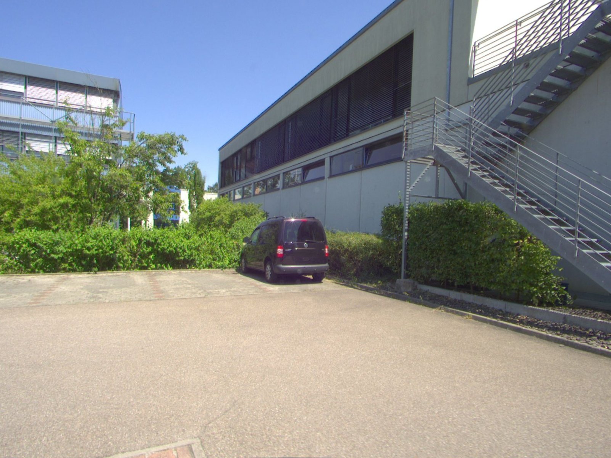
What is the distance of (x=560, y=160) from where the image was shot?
23.8ft

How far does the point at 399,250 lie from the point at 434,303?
227 cm

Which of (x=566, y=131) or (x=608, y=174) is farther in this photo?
(x=566, y=131)

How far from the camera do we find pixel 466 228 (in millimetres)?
7719

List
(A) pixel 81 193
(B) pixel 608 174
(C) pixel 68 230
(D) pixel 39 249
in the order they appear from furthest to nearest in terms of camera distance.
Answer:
(A) pixel 81 193 → (C) pixel 68 230 → (D) pixel 39 249 → (B) pixel 608 174

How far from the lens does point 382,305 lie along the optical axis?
8.08 metres

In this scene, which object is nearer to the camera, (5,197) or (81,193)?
(5,197)

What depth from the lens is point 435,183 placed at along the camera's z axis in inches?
460

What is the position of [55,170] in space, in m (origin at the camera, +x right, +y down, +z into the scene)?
(-8.26, -1.85, 12.03)

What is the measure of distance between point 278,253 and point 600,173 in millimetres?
7312

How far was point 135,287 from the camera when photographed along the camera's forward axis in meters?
9.34

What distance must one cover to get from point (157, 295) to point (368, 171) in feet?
31.1

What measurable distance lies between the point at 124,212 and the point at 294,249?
31.6 ft

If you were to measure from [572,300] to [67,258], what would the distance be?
1373 cm

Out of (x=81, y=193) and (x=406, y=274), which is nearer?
(x=406, y=274)

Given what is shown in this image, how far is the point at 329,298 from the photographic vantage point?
28.4 feet

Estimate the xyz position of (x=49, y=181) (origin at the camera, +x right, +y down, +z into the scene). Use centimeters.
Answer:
(-872, -155, 1238)

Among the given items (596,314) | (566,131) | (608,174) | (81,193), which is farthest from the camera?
(81,193)

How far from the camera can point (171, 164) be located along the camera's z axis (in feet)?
54.9

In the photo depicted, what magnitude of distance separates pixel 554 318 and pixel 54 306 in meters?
8.86

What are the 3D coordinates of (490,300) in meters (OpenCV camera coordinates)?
(3.50, 1.32, 7.29)

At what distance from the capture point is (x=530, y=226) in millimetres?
6635

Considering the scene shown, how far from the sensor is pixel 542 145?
8789mm
